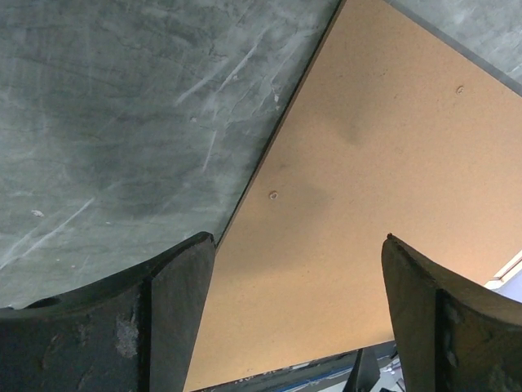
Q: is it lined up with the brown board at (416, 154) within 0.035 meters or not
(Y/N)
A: N
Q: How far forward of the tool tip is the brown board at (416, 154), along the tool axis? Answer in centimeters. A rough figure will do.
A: 7 centimeters ahead.
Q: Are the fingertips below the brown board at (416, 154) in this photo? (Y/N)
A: Y.
